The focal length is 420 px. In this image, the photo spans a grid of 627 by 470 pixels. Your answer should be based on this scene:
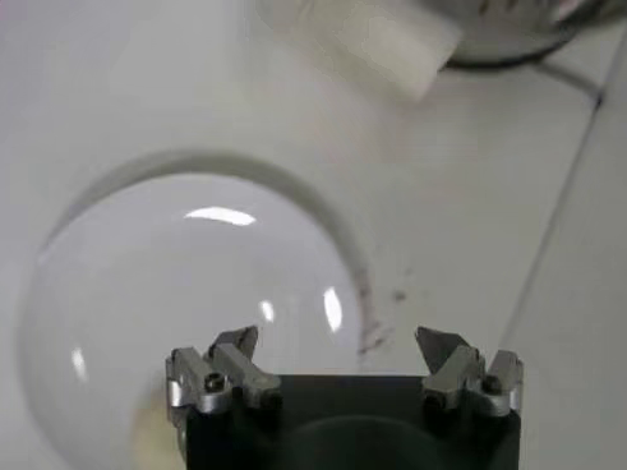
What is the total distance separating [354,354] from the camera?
17.53 inches

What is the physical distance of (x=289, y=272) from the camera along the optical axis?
0.422m

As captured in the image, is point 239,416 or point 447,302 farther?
point 447,302

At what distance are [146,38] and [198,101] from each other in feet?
0.228

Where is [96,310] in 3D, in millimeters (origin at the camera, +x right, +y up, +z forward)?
(-201, -70, 387)

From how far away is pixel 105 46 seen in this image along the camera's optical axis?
37.2cm

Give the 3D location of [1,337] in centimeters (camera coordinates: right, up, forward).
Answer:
(-28.1, -9.3, 37.6)

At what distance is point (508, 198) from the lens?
18.50 inches

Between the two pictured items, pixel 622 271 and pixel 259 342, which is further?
pixel 622 271

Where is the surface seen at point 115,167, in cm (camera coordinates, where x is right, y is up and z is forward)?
(-18.1, 6.1, 38.4)

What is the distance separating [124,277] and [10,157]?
0.462 feet

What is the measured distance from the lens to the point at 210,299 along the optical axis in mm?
411

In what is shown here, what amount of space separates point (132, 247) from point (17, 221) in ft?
0.324

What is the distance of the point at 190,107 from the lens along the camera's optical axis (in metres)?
0.392

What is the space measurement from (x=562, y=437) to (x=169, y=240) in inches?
20.42

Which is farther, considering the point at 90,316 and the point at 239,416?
the point at 90,316

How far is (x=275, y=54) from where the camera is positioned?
403 millimetres

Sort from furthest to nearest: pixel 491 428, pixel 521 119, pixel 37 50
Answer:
pixel 521 119
pixel 37 50
pixel 491 428

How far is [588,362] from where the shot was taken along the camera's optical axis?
50.0 cm

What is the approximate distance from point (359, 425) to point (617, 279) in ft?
1.647

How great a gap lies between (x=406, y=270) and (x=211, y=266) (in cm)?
20.5

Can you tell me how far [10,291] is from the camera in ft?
1.229

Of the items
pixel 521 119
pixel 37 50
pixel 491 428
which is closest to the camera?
pixel 491 428
